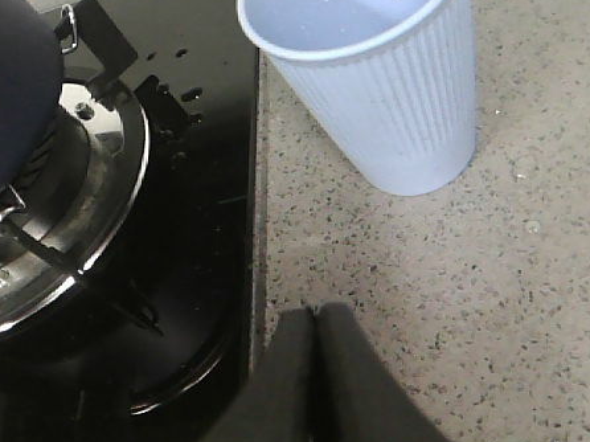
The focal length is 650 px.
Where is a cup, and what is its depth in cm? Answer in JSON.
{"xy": [353, 0], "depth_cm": 27.6}
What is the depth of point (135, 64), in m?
0.405
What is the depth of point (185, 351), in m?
0.279
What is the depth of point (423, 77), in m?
0.222
